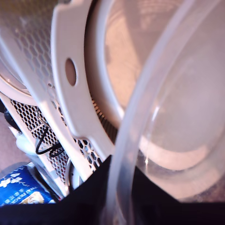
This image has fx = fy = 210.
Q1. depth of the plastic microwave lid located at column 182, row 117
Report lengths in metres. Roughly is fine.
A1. Around 0.23 metres

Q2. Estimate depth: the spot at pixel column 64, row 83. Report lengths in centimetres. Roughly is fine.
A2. Around 14 centimetres

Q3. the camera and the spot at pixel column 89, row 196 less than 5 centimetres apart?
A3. No

